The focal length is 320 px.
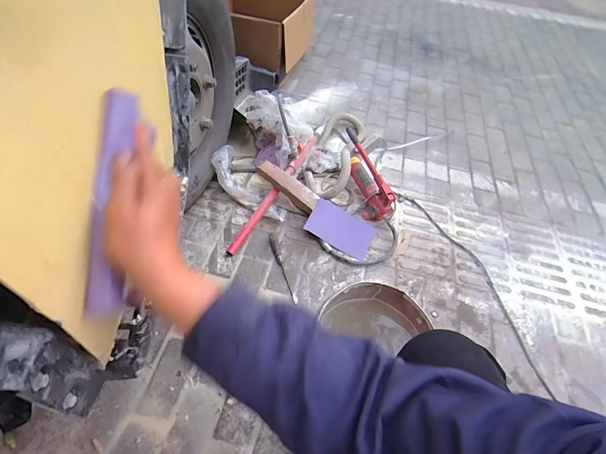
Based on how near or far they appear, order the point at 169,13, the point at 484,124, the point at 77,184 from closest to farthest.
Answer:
the point at 77,184
the point at 169,13
the point at 484,124

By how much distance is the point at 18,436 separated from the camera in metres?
0.726

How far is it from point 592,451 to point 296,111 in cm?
122.2

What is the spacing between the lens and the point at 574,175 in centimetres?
141.5

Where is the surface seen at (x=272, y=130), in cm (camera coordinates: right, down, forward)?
(-11.6, -36.8, 123.5)

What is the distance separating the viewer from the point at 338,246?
3.598ft

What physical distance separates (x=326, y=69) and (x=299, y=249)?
140.1cm

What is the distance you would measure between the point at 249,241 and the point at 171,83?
0.622 meters

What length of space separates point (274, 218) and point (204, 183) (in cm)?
27.7

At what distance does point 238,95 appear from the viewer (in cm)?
159.3

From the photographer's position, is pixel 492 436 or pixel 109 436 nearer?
pixel 492 436

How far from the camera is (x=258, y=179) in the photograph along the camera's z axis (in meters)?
1.276

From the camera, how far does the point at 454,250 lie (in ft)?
3.743

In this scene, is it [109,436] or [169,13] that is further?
[109,436]

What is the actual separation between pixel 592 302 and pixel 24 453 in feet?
5.246

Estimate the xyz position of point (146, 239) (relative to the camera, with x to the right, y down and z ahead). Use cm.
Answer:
(-15.2, 1.2, 31.5)

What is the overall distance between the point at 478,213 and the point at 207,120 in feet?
3.470

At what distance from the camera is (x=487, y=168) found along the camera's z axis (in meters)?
1.455

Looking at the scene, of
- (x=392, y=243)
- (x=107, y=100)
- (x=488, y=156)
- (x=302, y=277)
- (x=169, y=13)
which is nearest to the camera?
(x=107, y=100)

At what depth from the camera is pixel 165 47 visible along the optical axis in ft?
1.733

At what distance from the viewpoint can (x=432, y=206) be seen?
4.188 feet

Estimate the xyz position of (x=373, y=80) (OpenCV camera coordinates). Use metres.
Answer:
(0.404, -0.843, 1.865)

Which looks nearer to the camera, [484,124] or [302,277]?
[302,277]
